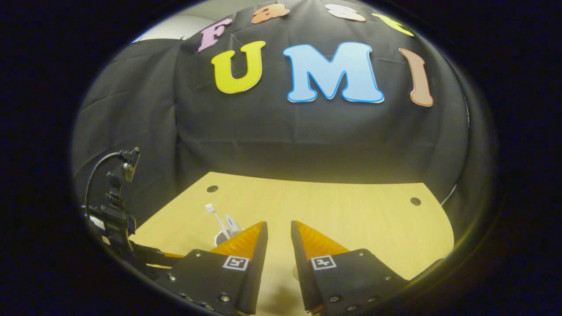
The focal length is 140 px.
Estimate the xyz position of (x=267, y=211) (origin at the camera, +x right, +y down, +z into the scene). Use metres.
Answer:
(-0.043, 0.175, 0.414)

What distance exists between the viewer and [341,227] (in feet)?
1.064

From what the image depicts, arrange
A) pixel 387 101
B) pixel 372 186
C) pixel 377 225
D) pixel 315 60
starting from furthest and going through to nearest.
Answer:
pixel 372 186 > pixel 315 60 > pixel 387 101 > pixel 377 225

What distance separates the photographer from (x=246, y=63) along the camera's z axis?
19.53 inches

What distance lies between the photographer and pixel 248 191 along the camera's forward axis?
529mm

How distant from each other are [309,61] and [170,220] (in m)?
0.830

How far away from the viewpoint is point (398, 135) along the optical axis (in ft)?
1.243

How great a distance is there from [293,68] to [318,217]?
0.610 m

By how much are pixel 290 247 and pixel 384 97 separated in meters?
0.591

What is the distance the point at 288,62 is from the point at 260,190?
60.1 centimetres

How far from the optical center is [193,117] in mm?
702

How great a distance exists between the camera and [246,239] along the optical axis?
104 mm

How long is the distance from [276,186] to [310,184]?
13.7 centimetres

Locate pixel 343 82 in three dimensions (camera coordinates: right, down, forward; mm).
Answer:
(218, -316, 387)

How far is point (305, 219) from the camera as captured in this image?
14.68 inches

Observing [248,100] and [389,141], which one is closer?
[389,141]

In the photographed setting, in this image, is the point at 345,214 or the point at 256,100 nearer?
the point at 345,214

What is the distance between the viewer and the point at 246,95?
1.849 ft

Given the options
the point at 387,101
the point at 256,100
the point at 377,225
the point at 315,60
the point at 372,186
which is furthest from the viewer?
the point at 256,100

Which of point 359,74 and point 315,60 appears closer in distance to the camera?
point 359,74

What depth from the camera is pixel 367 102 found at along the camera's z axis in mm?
381

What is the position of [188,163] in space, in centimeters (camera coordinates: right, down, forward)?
(-65.7, 1.0, 84.4)

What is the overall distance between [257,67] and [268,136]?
1.228 ft
